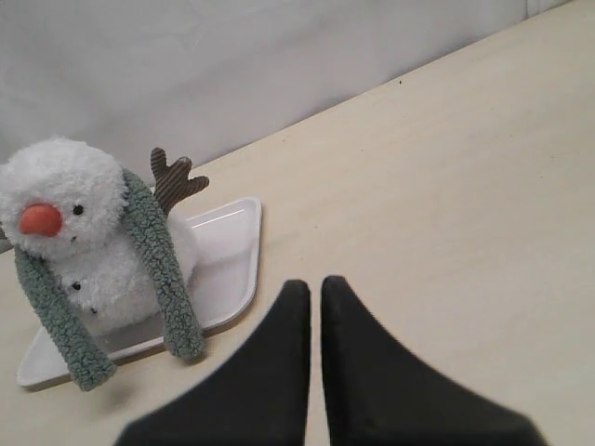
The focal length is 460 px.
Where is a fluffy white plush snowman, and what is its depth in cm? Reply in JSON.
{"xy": [62, 188], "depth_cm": 36.1}
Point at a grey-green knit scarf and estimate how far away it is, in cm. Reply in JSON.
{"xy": [89, 364], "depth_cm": 36.3}
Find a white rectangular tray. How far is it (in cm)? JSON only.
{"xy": [228, 231], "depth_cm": 52.6}
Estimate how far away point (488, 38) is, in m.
0.659
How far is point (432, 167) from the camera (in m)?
0.467
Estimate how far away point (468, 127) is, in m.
0.499
